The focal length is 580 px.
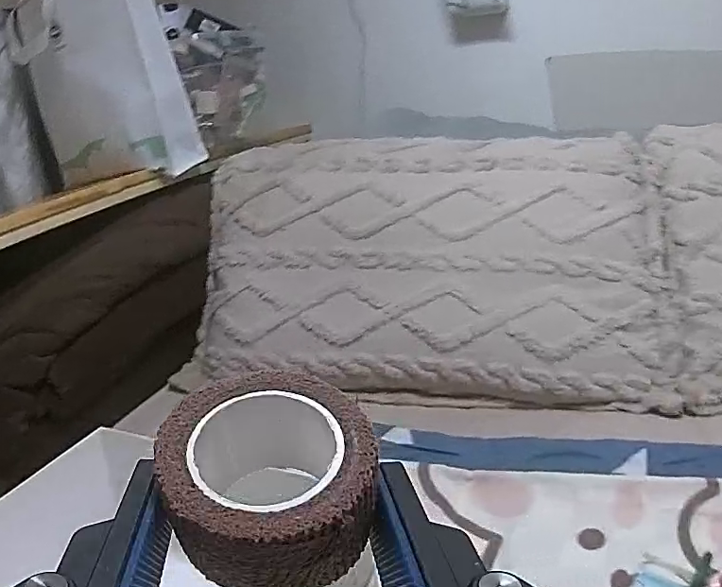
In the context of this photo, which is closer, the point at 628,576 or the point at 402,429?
the point at 628,576

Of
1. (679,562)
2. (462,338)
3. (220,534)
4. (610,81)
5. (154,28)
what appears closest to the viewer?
(220,534)

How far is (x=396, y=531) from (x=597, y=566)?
0.411 metres

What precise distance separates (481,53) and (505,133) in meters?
0.305

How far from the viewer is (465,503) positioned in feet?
1.676

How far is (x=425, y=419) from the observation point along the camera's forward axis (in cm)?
69.2

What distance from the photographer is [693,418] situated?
1.943 ft

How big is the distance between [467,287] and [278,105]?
2.738 ft

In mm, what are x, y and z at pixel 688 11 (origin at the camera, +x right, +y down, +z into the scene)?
(668, -556, 930)

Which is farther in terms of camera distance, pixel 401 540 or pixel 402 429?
pixel 402 429

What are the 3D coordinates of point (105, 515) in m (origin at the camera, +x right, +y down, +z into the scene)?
(-0.233, 0.207, 0.477)

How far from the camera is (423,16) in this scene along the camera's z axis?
3.755 ft

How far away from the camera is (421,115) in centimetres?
106.4

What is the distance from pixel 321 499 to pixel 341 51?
1.291m

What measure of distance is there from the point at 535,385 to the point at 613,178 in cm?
30.6

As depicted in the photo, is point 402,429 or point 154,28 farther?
point 154,28

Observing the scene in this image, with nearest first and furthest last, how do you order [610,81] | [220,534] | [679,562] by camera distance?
[220,534] < [679,562] < [610,81]

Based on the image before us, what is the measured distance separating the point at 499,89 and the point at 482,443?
82.1cm

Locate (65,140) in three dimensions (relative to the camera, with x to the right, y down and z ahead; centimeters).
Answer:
(-50.7, -27.8, 90.6)

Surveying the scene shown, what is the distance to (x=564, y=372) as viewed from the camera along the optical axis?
66.8cm

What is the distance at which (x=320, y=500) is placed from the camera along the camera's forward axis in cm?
9.3

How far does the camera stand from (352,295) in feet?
2.521

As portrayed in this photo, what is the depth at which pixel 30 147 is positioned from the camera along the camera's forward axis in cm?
94.3
